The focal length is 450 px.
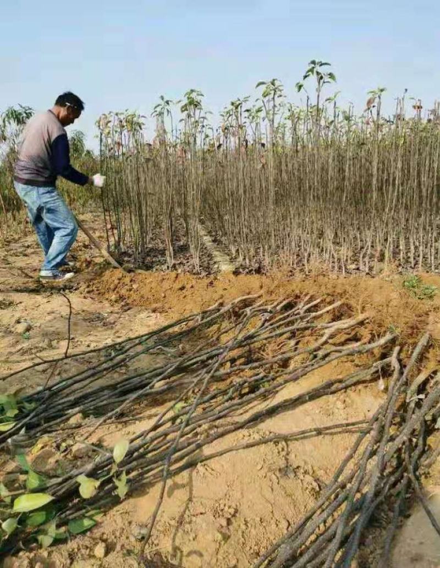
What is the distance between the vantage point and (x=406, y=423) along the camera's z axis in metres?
1.53

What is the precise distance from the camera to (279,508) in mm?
1424

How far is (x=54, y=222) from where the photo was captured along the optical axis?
12.2 feet

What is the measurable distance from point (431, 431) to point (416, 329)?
466mm

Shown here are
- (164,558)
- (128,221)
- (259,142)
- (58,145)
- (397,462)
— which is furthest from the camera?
(128,221)

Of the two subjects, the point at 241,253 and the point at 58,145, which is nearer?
the point at 58,145

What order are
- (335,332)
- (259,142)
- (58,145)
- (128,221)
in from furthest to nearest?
(128,221), (259,142), (58,145), (335,332)

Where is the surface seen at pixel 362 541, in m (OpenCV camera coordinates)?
(0.43, 0.77, 1.35)

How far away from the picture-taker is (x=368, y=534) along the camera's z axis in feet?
4.47

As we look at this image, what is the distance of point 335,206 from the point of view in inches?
153

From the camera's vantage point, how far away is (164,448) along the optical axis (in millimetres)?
1472

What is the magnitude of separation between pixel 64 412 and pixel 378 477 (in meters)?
1.09

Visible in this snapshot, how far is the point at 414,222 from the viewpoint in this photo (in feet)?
12.7

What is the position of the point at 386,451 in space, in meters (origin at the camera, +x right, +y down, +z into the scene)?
(0.52, 0.53, 1.41)

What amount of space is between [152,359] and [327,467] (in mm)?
1003

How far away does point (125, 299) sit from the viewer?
3.37 m

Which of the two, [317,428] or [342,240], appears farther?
[342,240]

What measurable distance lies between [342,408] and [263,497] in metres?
0.54

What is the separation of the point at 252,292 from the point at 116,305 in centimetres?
114

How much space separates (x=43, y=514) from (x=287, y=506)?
0.73 meters

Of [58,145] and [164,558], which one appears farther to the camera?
[58,145]

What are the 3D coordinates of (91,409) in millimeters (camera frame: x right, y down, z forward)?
(-474, 465, 1660)

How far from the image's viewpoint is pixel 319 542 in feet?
3.70
